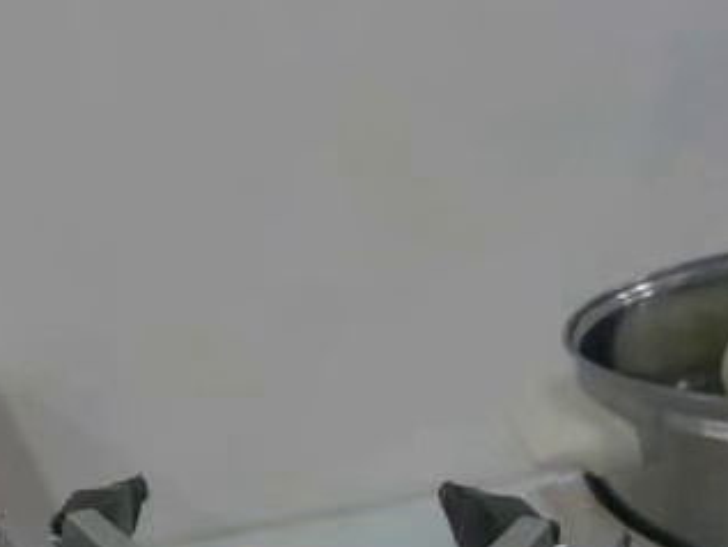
In this picture, how far from the camera is the surface at column 166, row 207? I need it in m. Digits only.
0.677
Estimate depth: the surface at column 175, row 373. I need it in m. Digits only.
0.699
How far away does the surface at column 187, row 35 sit from the point where this was shot? I need it in m. Digits only.
0.659
What is the true 3D distance from the surface at column 187, row 35 to the surface at column 478, row 256? I need it in m. Digits only.
0.324
In three-dimensional space, how far apart are the surface at column 244, row 74 and the surface at column 166, row 207? I need it in m. Digits only.
0.137
How far into the scene is the surface at column 244, row 74, counting from the camera? I need it in m. Digits only.
0.665
